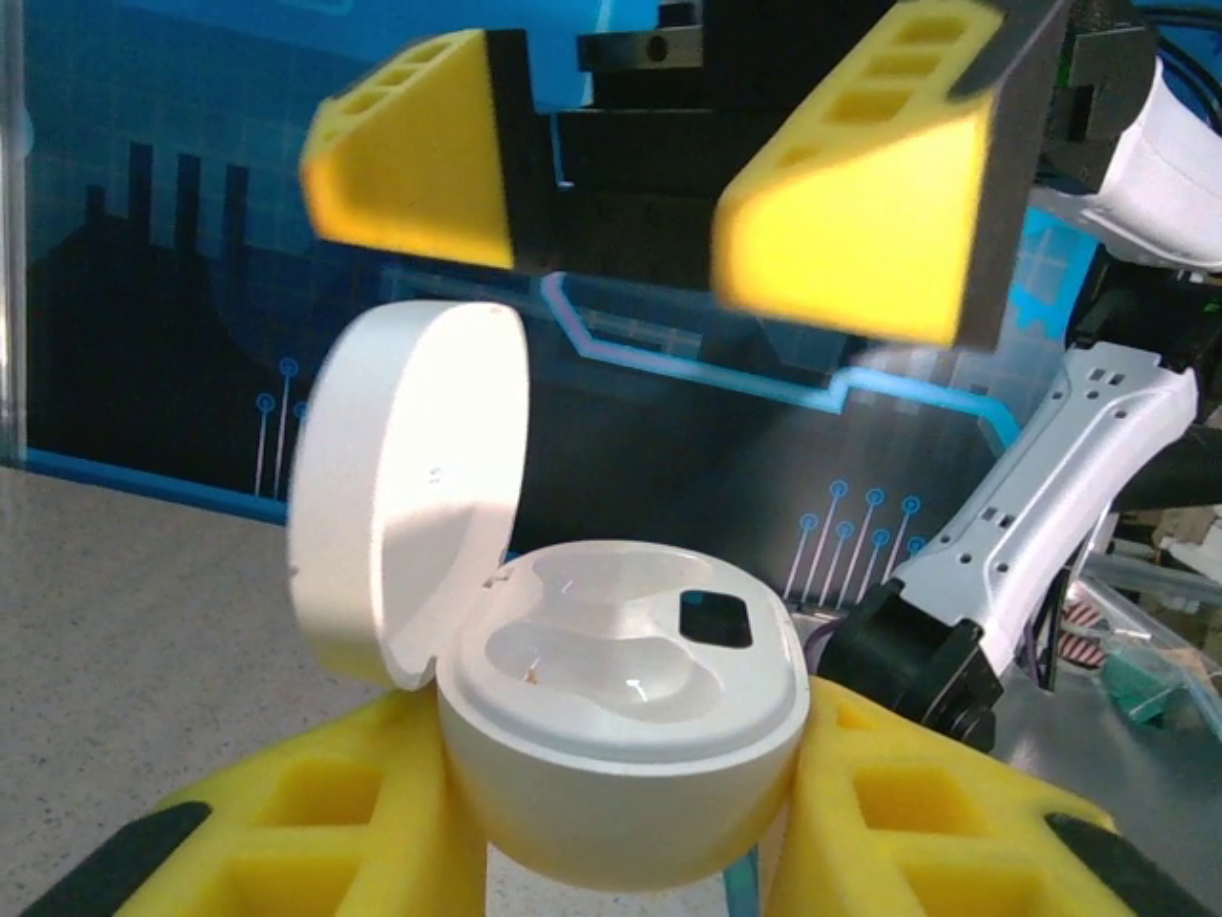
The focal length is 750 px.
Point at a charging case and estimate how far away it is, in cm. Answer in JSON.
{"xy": [611, 747], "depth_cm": 6.3}
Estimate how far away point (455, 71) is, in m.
0.170
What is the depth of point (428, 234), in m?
0.176
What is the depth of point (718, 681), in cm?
7.1
